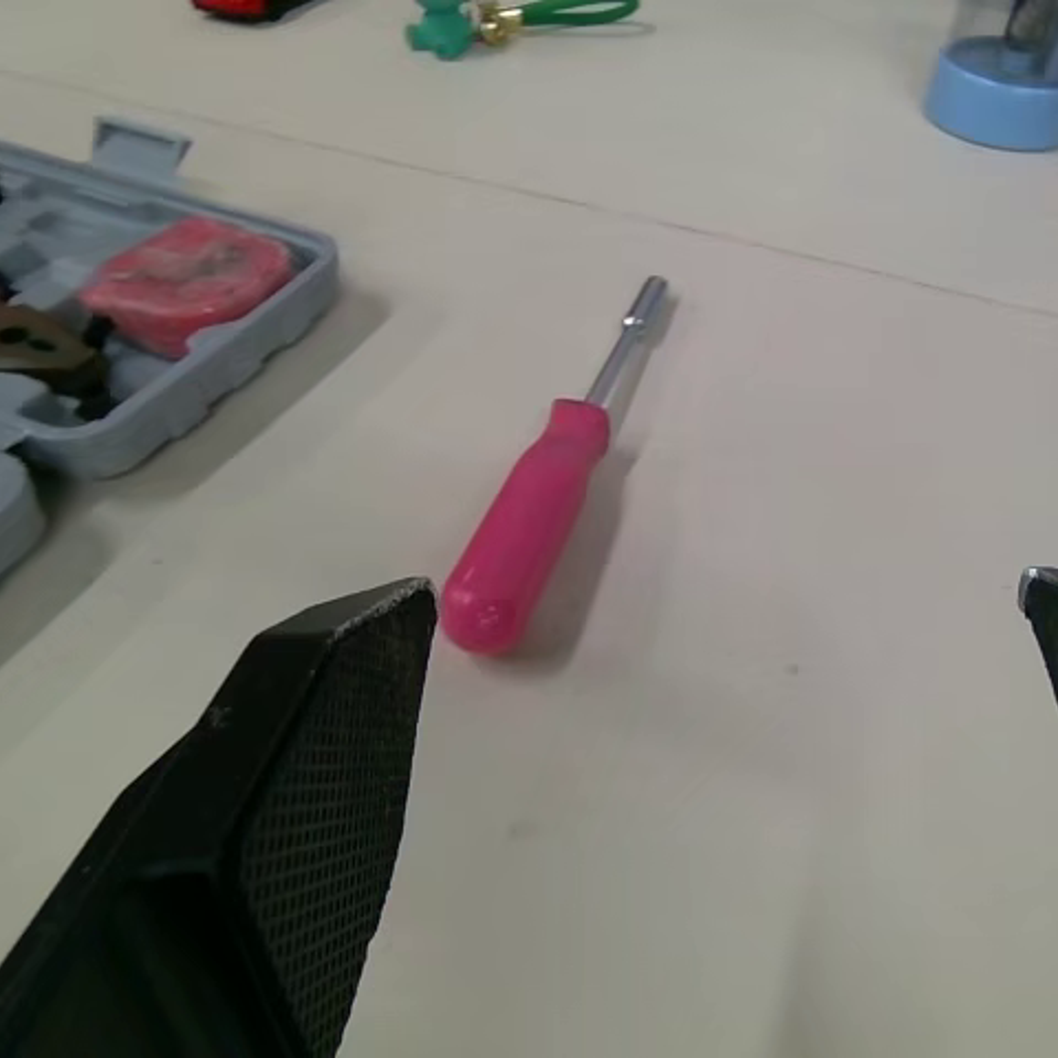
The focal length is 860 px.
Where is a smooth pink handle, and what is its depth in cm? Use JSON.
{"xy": [492, 589], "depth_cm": 19.6}
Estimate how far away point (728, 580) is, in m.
0.221
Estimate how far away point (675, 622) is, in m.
0.212
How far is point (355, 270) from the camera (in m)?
0.311
